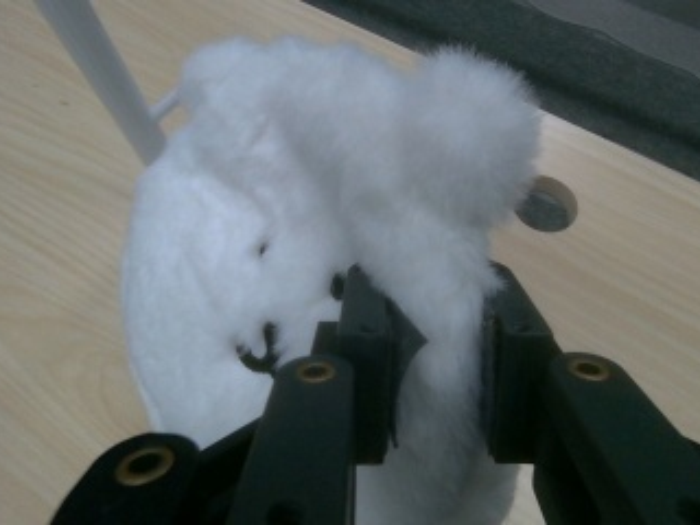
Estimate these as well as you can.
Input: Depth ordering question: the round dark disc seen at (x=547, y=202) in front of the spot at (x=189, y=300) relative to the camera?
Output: nope
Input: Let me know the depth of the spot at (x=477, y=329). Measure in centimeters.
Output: 8.1 cm
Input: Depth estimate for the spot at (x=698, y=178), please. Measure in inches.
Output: 39.0 in
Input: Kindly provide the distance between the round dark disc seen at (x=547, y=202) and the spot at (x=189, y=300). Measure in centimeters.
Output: 28.4 cm
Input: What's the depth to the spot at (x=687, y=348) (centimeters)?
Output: 28.1 cm
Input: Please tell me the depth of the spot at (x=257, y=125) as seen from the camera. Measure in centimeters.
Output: 11.4 cm
